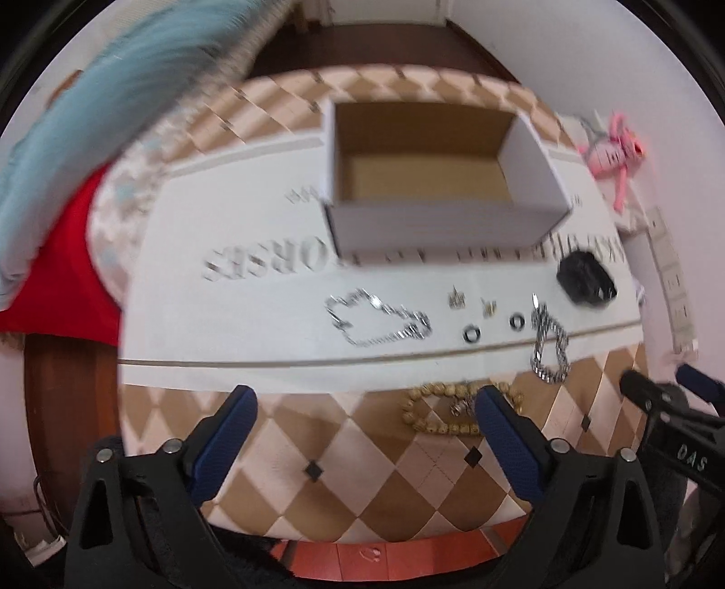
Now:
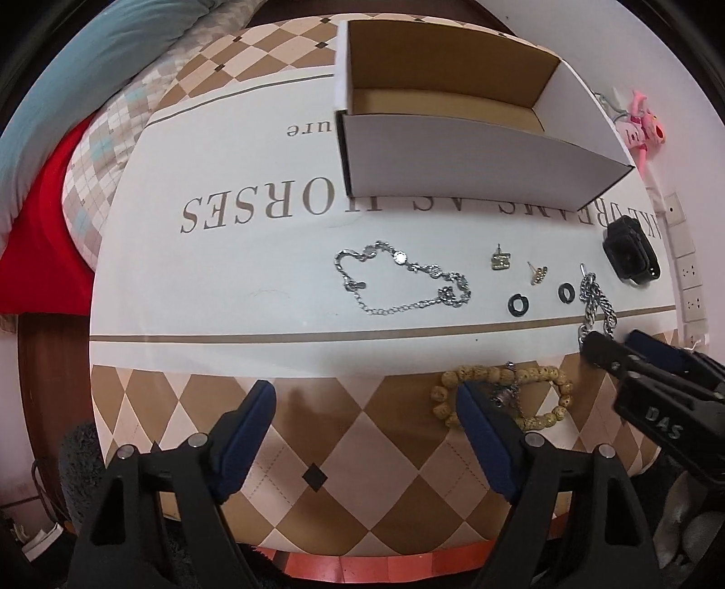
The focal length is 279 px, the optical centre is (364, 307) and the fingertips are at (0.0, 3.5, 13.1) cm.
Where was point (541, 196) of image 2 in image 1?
[493, 243]
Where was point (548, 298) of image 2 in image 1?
[499, 327]
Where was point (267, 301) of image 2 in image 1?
[276, 336]
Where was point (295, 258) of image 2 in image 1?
[297, 303]
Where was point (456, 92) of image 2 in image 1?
[429, 152]
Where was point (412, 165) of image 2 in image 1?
[382, 233]
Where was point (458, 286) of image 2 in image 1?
[422, 323]
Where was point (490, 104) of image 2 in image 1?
[458, 160]
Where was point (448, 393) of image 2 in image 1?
[413, 404]
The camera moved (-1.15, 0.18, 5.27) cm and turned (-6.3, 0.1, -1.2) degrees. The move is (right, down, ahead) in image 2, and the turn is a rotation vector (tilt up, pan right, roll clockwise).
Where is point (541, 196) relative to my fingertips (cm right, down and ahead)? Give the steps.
In image 1: (493, 243)
Lens distortion: too large to triangulate
Depth by eye ≈ 15.0 cm
Right of the camera ≈ 12.0 cm
Down from the camera ≈ -7.6 cm
From the fingertips = (right, down, depth) - fingertips = (12.0, -7.6, 15.0) - (0.0, 3.5, 13.1) = (12.0, -11.1, 1.9) cm
Between the fingers? no
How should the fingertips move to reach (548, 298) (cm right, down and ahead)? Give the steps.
In image 1: (499, 327)
Lens distortion: too large to triangulate
Depth by eye ≈ 15.2 cm
Right of the camera ≈ 11.9 cm
Down from the camera ≈ -0.6 cm
From the fingertips = (right, down, depth) - fingertips = (11.9, -0.6, 15.2) - (0.0, 3.5, 13.1) = (11.9, -4.1, 2.1) cm
Between the fingers? no
